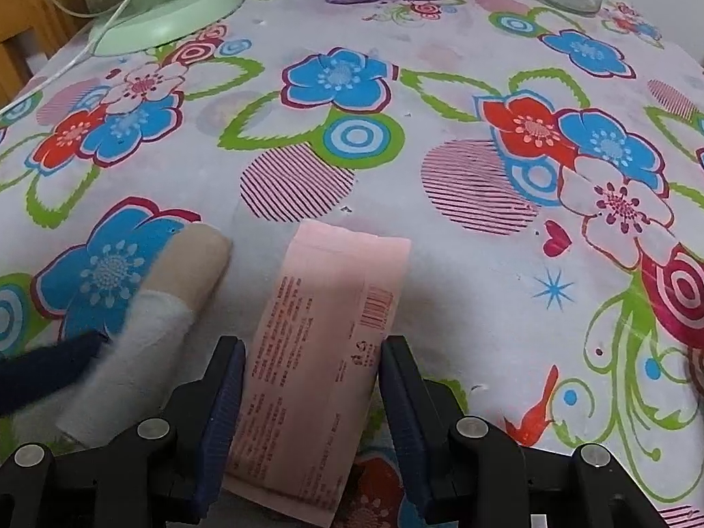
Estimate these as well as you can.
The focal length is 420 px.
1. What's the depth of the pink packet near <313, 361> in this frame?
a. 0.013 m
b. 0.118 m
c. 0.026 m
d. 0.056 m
b.
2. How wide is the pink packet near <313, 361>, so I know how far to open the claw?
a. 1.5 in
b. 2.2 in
a.
